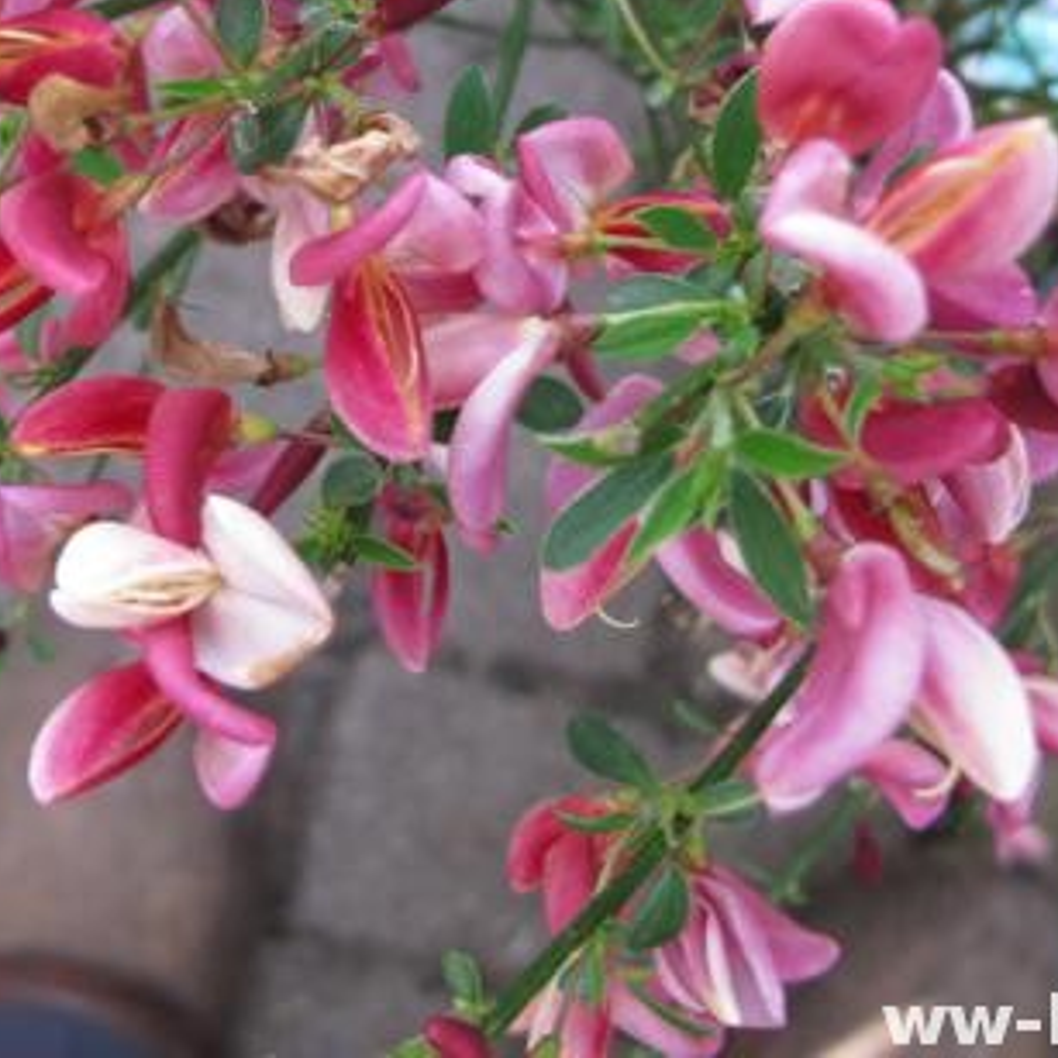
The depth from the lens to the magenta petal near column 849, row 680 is 8 in.
